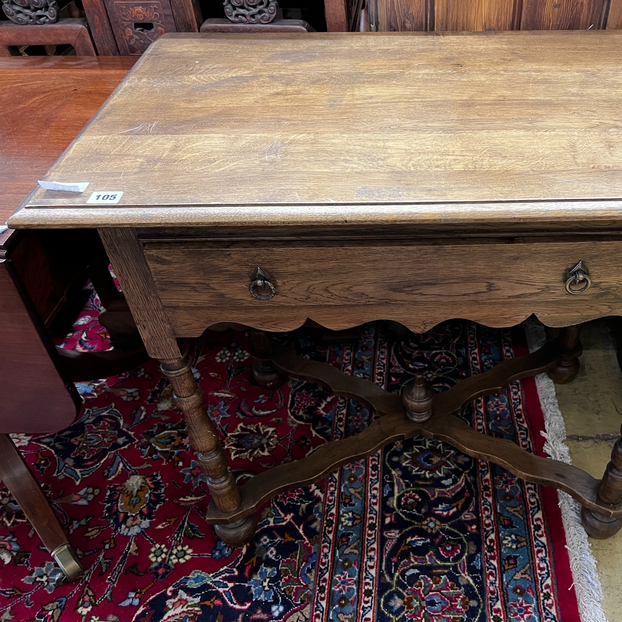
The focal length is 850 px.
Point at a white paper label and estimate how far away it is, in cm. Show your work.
Location: (65, 186)
Opposite edges: (37, 182), (88, 185)
Size in pixels = √((88 − 37)² + (185 − 182)²) = 51 px
True size ≈ 5.3 cm
Distance = focal length × true size ÷ size in pixels = 850 × 5.3 ÷ 51 = 88.3 cm
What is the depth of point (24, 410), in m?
1.078
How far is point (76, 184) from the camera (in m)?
0.893
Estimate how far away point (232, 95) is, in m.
1.041
